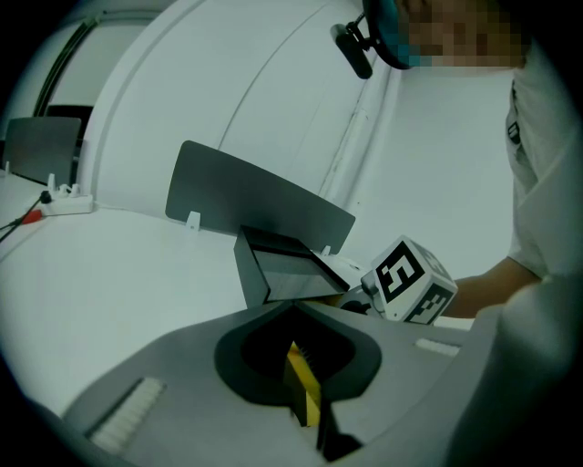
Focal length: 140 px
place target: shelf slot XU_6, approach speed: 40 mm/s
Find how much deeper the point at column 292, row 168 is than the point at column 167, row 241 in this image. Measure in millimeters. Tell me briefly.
Something like 322 millimeters.
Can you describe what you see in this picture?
A wide-angle view from above a gripper shows a white work surface with grey upright panels, a dark open-looking box, and a person in white beside a cube with black-and-white markers.
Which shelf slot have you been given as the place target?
The place target is shelf slot XU_6.
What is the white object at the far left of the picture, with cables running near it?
a white power strip
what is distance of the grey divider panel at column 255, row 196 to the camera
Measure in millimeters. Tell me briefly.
Around 438 millimeters.
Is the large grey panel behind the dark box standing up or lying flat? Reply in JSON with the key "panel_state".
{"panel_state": "standing up"}
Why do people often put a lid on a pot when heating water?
A lid keeps the heat in, so the water boils sooner.
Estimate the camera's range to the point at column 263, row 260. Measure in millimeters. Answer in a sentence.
The camera is 277 millimeters from the point at column 263, row 260.
